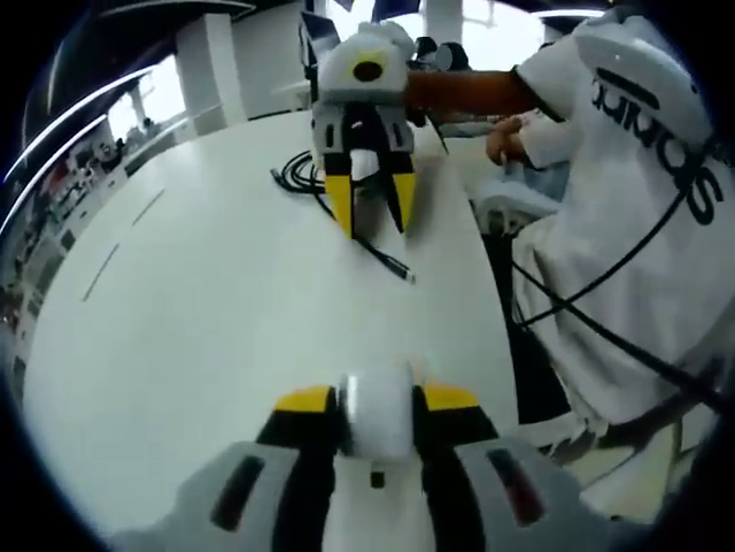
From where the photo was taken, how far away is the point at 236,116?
3167 millimetres

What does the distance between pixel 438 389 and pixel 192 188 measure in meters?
0.49

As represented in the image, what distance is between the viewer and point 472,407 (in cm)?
7.8

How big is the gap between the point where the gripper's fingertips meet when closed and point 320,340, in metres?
0.05

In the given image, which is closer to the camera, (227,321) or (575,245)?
(227,321)

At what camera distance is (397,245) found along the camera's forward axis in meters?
0.21

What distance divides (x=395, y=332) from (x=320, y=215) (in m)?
0.15

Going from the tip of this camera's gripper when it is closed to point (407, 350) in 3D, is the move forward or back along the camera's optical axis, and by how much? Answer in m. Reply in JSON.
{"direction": "forward", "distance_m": 0.027}

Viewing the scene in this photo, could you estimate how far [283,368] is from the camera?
14.5 cm

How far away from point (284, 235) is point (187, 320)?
127 millimetres

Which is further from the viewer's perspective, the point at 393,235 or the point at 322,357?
the point at 393,235

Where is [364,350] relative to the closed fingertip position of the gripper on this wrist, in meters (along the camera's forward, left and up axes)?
(0.028, 0.002, 0.002)

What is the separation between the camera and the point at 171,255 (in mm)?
223

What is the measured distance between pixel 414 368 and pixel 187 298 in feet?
0.69

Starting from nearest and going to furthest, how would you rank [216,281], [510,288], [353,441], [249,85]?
[353,441]
[216,281]
[510,288]
[249,85]

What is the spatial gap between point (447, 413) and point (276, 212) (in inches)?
10.18

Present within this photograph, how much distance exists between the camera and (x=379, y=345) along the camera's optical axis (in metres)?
0.15

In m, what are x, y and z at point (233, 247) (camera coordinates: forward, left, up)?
(0.222, 0.145, 0.028)

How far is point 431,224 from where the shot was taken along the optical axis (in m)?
0.23

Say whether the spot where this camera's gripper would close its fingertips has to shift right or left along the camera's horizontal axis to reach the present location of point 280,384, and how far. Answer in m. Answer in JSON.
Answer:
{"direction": "left", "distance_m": 0.056}

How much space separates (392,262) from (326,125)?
135 millimetres

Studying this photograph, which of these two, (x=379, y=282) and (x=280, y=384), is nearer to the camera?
(x=280, y=384)

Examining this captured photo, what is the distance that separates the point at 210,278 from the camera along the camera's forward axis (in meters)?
0.20

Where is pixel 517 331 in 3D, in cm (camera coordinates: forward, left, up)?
(27.6, -19.4, -7.6)

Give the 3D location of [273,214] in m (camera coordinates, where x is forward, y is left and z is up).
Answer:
(0.253, 0.112, 0.069)

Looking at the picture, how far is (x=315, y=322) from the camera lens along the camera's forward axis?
0.17m

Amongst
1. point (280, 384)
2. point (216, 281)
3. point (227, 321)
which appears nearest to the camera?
point (280, 384)
